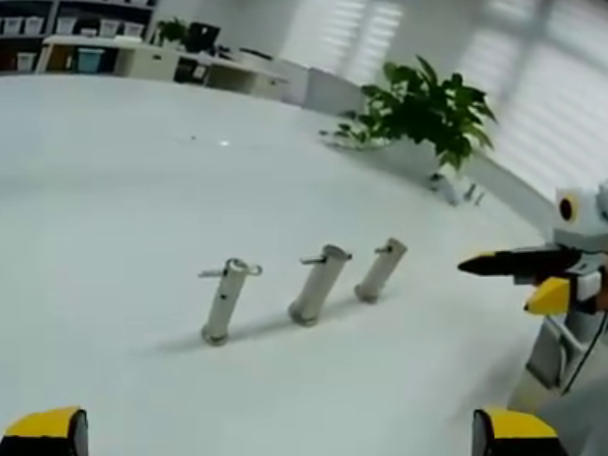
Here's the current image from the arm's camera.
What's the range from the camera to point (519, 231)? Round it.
Point (519, 231) lies at roughly 116 cm from the camera.
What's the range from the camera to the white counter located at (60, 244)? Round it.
The white counter located at (60, 244) lies at roughly 22 cm from the camera.
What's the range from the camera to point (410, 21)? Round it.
Point (410, 21) lies at roughly 264 cm from the camera.
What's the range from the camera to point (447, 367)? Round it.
Point (447, 367) lies at roughly 28 cm from the camera.
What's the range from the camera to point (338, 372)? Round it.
Point (338, 372) lies at roughly 23 cm from the camera.
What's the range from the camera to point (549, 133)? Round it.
Point (549, 133) lies at roughly 191 cm from the camera.
